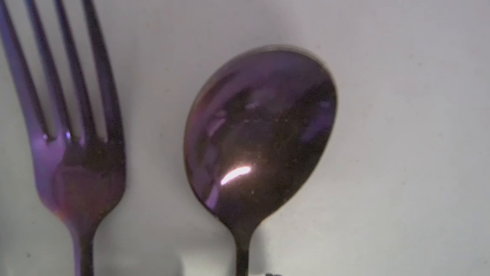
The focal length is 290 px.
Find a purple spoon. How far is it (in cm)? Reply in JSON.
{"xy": [260, 138], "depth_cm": 7.4}
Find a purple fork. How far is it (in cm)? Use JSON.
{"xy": [76, 159], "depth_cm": 7.5}
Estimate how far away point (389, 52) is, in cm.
8.6
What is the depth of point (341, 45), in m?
0.083
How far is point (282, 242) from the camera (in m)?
0.101
